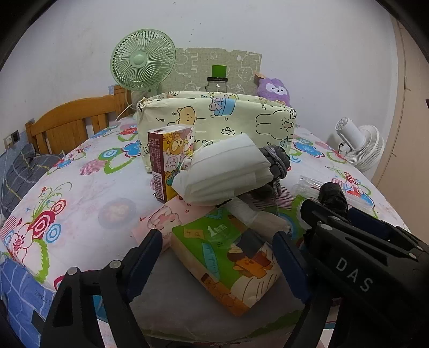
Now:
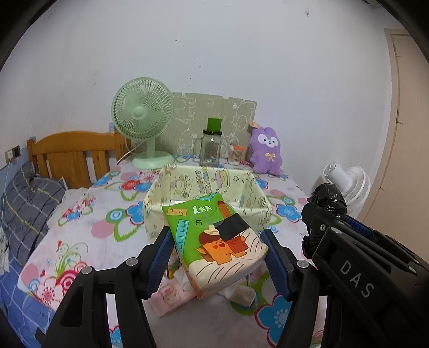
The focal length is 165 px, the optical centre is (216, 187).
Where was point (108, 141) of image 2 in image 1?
[108, 102]
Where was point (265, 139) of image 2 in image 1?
[273, 88]
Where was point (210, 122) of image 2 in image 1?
[214, 69]
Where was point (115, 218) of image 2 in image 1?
[109, 155]
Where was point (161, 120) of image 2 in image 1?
[162, 65]
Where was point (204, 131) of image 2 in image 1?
[209, 78]
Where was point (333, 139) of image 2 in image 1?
[342, 97]
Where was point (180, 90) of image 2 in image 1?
[182, 46]
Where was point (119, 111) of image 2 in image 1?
[118, 64]
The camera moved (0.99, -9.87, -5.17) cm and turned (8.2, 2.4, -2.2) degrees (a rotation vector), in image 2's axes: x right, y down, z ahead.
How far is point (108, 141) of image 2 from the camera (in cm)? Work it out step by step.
Match in image 1: (108, 102)
Lens distortion: too large to triangulate
Depth by eye ≈ 63.1 cm
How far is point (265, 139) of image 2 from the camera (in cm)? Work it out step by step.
Match in image 1: (273, 88)
Lens distortion: too large to triangulate
Depth by eye ≈ 63.2 cm
